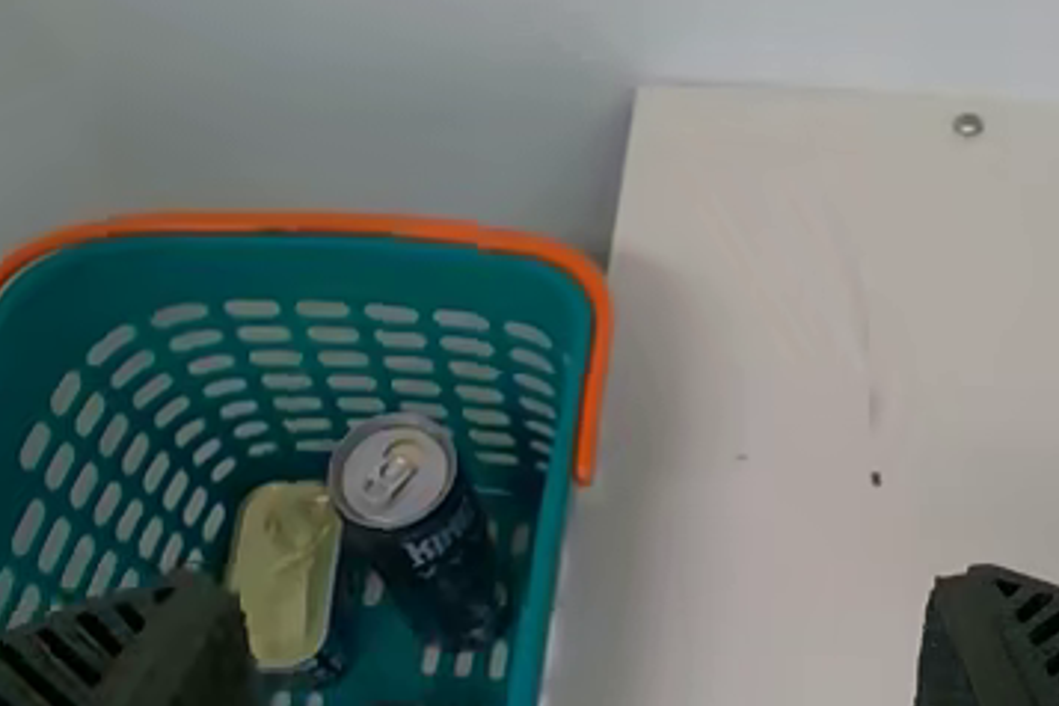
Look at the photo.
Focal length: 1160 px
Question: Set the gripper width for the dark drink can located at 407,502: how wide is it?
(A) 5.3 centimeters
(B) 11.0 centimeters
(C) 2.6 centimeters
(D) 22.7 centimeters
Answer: A

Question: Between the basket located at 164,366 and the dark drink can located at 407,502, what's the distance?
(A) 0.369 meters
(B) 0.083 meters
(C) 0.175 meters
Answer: C

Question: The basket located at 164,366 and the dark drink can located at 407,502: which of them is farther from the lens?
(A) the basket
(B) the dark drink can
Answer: A

